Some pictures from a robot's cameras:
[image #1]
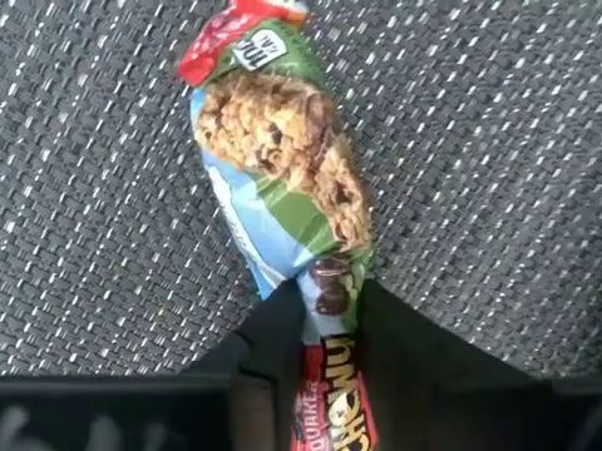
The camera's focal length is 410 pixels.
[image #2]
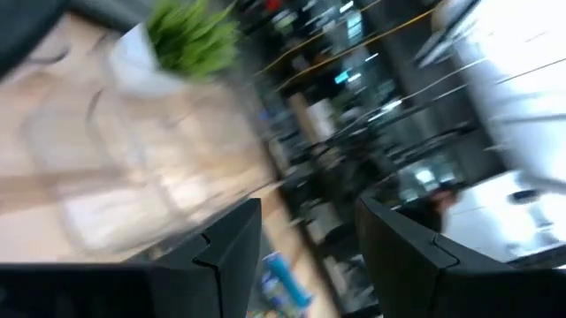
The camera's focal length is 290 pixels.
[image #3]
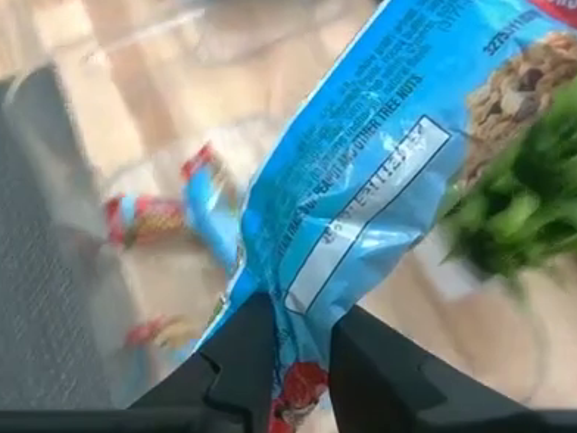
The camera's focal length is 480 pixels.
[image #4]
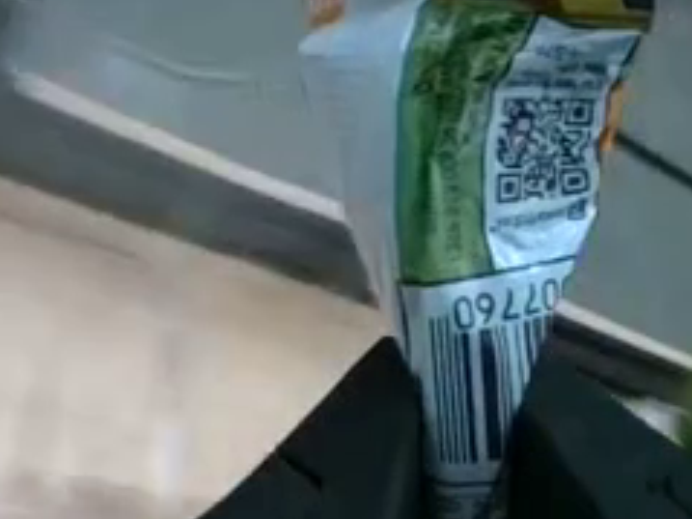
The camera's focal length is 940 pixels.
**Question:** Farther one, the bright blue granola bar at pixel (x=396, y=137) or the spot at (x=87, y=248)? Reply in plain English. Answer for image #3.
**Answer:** Farther: the spot at (x=87, y=248)

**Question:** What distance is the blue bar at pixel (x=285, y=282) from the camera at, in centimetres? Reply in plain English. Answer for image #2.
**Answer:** The camera is 52.2 cm from the blue bar at pixel (x=285, y=282).

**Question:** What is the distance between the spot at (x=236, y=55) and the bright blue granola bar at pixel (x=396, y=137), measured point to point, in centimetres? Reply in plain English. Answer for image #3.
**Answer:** I'd say 32.7 cm.

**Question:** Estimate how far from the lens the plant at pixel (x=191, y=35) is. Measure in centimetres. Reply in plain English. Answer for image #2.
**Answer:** It's 34.7 cm away.

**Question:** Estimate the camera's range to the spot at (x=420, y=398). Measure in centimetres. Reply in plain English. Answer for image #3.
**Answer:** I'd say 6.2 cm.

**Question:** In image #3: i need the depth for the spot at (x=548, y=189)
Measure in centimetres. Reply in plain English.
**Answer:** Maybe 19.8 cm.

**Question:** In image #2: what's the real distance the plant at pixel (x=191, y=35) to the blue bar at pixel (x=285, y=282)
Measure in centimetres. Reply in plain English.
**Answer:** Roughly 42.8 cm in a straight line.

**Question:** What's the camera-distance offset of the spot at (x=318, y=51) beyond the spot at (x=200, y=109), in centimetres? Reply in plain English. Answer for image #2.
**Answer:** Close to 255.0 cm.

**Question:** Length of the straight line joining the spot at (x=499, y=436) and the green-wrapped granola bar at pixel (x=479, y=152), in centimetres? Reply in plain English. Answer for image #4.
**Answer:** About 2.6 cm.

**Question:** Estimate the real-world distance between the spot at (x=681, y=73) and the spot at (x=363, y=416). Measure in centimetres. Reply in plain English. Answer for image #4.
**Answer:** 296.8 cm or so.

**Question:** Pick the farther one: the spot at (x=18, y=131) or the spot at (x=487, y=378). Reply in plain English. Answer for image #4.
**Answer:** The more distant is the spot at (x=18, y=131).

